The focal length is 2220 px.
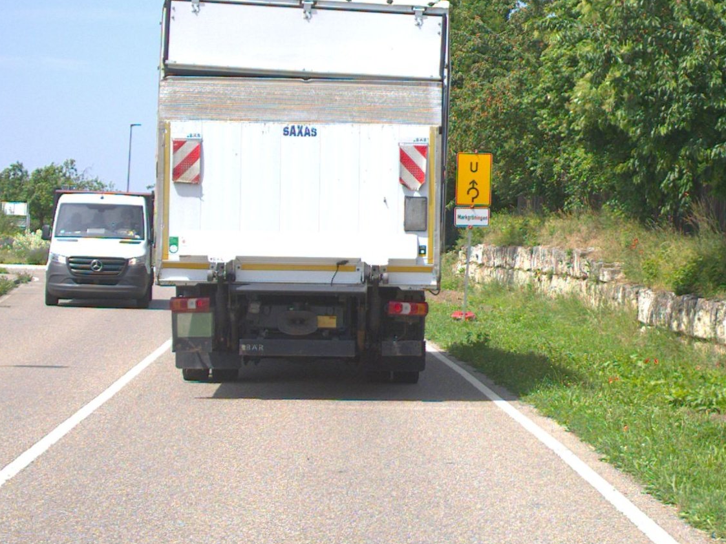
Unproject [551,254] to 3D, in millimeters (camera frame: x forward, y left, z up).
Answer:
(48254, -4124, 384)

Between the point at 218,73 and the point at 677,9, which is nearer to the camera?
the point at 218,73

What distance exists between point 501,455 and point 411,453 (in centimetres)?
63

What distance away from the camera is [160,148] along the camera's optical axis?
19.1m

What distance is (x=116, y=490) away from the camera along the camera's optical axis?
1302cm

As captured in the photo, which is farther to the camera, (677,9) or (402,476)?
(677,9)

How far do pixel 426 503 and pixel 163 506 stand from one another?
4.90 ft

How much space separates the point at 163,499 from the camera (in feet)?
41.6

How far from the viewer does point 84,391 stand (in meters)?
20.4

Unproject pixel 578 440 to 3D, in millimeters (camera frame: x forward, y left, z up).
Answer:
(16476, -1608, -1252)

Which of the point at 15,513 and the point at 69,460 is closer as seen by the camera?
the point at 15,513

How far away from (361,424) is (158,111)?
330 cm

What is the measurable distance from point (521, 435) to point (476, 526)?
5.41 meters

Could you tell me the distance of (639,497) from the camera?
42.8ft

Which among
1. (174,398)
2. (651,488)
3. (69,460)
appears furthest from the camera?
(174,398)

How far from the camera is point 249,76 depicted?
19671mm

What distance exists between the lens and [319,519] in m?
11.8

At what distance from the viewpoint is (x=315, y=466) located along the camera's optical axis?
14.5 meters

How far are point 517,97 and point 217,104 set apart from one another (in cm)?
3108

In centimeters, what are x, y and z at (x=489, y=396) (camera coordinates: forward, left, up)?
(2112, -121, -118)

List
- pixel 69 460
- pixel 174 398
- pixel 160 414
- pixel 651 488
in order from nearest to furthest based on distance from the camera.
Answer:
pixel 651 488 < pixel 69 460 < pixel 160 414 < pixel 174 398

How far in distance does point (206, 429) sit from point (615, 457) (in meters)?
3.41

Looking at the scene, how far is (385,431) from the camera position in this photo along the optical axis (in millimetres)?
17111
